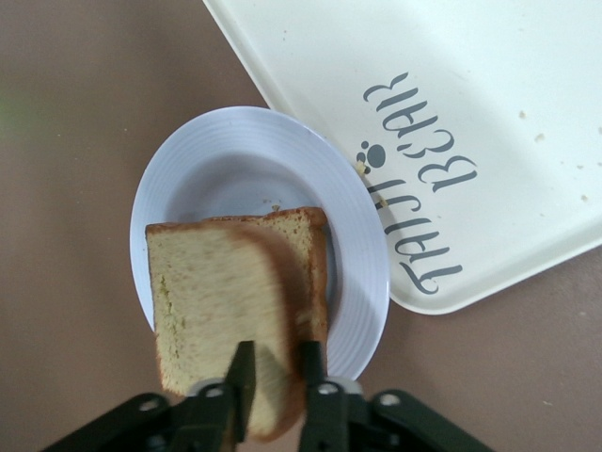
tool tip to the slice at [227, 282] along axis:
1.1 inches
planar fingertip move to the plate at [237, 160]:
1.4 inches to the left, 3.8 inches up
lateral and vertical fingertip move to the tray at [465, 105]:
4.2 inches to the right, 4.9 inches up
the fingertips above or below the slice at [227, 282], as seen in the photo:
below
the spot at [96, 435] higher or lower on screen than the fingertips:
lower
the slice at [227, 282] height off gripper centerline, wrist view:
1.1 inches up
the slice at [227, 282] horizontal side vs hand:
left
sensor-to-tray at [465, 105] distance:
8.3 inches
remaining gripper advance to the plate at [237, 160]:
4.4 inches
